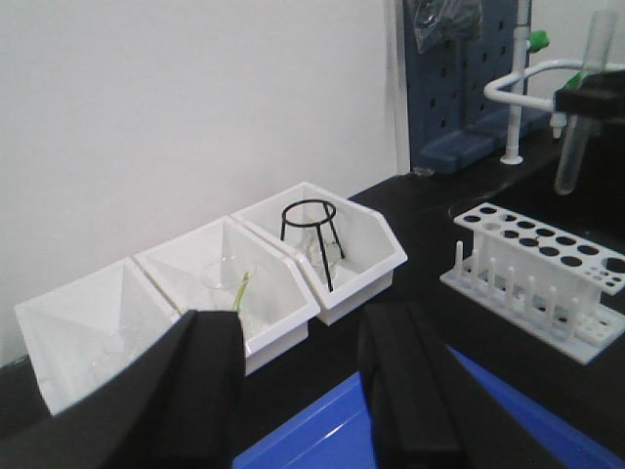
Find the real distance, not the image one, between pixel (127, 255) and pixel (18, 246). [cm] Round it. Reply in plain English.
Pixel (127, 255) and pixel (18, 246) sit about 15 centimetres from each other.
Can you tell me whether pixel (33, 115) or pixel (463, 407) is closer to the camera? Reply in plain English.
Pixel (33, 115) and pixel (463, 407) differ in depth, and the closer of them is pixel (463, 407).
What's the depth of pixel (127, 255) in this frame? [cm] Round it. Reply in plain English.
Pixel (127, 255) appears at a camera distance of 76 centimetres.
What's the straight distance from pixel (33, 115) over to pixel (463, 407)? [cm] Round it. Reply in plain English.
Taking depth into account, pixel (33, 115) and pixel (463, 407) are 67 centimetres apart.
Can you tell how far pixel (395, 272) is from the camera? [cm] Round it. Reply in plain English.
In this image, the depth of pixel (395, 272) is roughly 76 centimetres.
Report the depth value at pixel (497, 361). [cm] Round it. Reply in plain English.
The camera's distance to pixel (497, 361) comes out to 59 centimetres.
